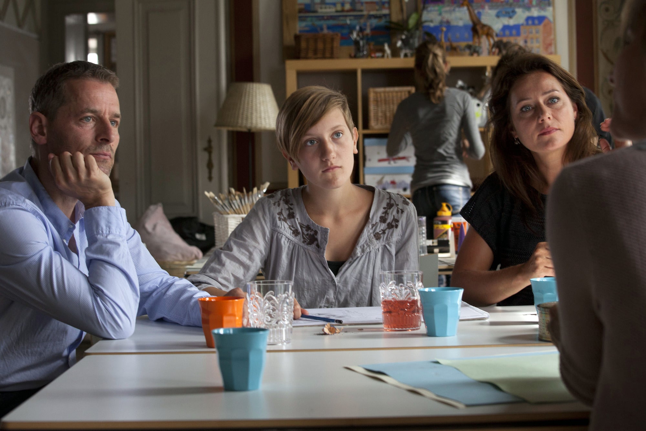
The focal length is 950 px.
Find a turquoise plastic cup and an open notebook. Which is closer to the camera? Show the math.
Turquoise plastic cup: pixel (241, 356), depth ~ 131.0 cm
Open notebook: pixel (375, 314), depth ~ 182.1 cm
Comparison: 131.0 < 182.1
Closer: turquoise plastic cup
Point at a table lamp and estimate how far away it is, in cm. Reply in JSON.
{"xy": [248, 111], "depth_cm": 446.3}
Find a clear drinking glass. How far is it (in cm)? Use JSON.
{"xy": [271, 308], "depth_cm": 159.8}
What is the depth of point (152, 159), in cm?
485.8
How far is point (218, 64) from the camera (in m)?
4.813
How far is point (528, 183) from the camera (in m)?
2.191
